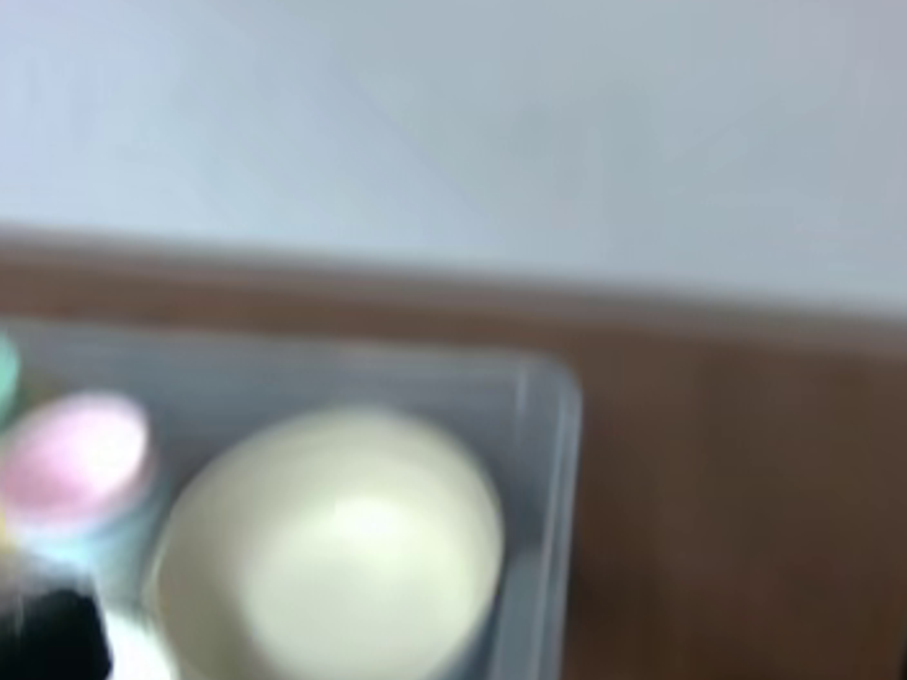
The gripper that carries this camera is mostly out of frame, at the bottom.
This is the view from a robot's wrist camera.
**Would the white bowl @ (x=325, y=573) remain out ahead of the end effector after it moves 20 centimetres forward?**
Yes

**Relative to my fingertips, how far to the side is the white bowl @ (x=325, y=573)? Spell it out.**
Ten centimetres left

